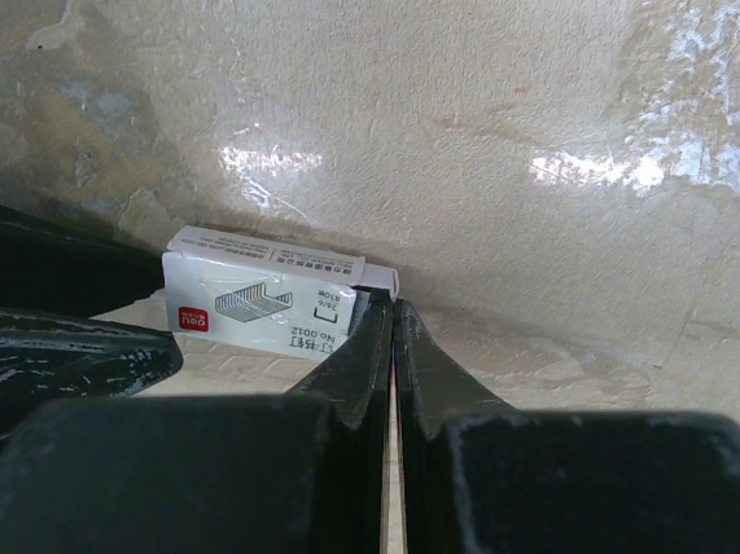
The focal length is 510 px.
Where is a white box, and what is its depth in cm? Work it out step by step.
Position in the image: (246, 291)
Opposite edges: (165, 276), (351, 311)
Span in pixels = sqrt((351 - 165)^2 + (311 - 276)^2) = 189 px
Actual span: about 5.4 cm
Depth = focal length * actual span / span in pixels = 510 * 5.4 / 189 = 14.6 cm
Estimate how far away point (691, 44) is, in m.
0.12
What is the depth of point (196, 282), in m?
0.14
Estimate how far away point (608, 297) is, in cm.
15.2
